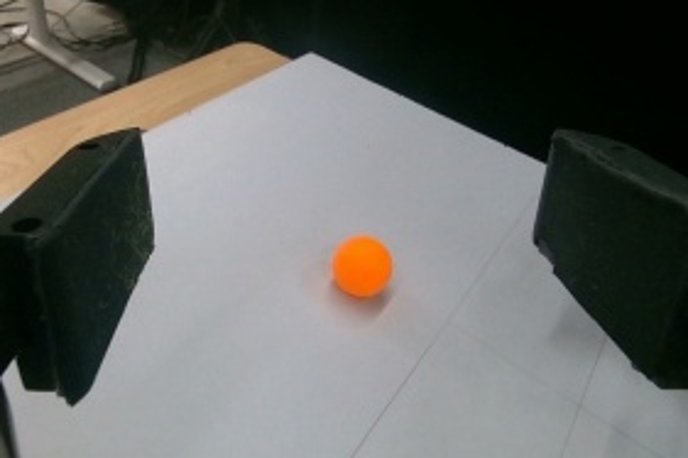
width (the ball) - 4.0 cm
